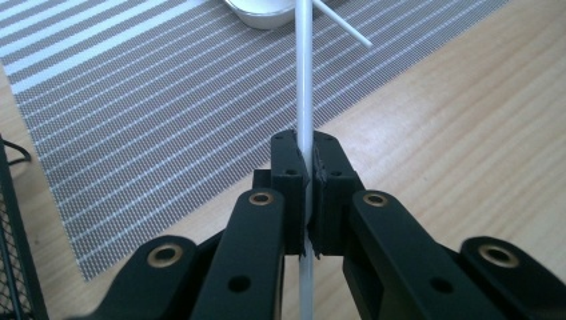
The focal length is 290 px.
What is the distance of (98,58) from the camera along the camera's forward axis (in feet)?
0.713

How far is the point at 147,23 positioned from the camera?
231mm

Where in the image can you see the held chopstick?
(303, 80)

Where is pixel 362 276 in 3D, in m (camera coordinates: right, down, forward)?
(0.020, 0.030, 0.075)

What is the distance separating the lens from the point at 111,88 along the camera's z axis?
8.05 inches

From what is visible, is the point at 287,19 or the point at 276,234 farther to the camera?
the point at 287,19

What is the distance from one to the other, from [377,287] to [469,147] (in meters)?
0.141

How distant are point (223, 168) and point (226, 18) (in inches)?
5.12

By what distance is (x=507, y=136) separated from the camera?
0.574 feet

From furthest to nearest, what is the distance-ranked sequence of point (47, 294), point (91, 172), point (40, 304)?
point (91, 172) → point (47, 294) → point (40, 304)

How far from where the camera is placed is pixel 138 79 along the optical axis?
207 mm

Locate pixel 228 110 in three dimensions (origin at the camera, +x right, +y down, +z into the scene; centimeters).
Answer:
(-3.6, -3.3, 19.2)

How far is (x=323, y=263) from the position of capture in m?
0.148

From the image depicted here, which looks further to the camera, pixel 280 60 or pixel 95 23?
pixel 95 23

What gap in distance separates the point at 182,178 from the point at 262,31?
0.127 meters

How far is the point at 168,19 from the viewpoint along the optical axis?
231 millimetres

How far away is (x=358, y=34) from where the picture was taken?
182 mm

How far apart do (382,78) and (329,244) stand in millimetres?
149
